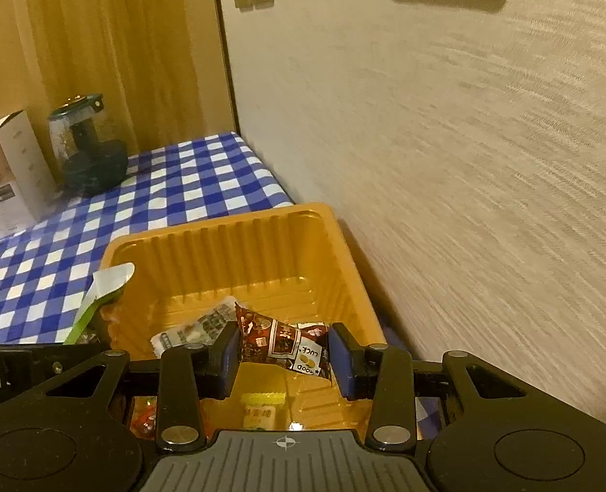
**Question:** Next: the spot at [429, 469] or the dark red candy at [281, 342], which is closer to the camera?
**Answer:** Closer: the spot at [429, 469]

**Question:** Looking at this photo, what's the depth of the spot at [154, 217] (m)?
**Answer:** The depth is 0.471 m.

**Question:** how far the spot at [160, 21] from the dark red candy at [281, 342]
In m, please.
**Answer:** 0.641 m

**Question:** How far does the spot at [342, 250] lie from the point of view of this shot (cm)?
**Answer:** I'd say 27.8 cm.

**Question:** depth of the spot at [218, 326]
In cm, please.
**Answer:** Roughly 27.9 cm from the viewpoint.

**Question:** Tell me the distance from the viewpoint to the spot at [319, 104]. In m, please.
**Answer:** 0.313 m from the camera.

